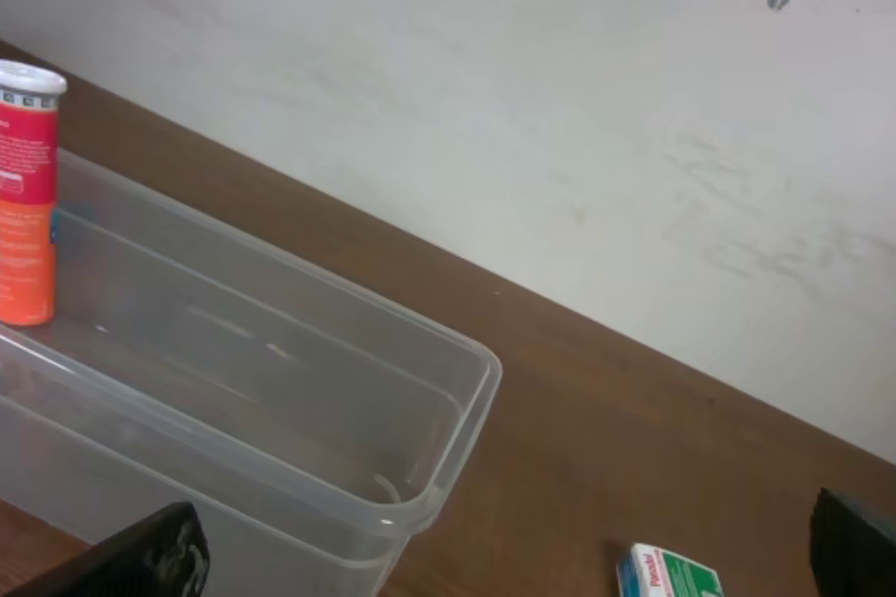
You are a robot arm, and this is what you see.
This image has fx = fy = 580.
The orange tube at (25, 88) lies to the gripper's left.
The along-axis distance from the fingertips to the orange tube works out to 0.218 metres.
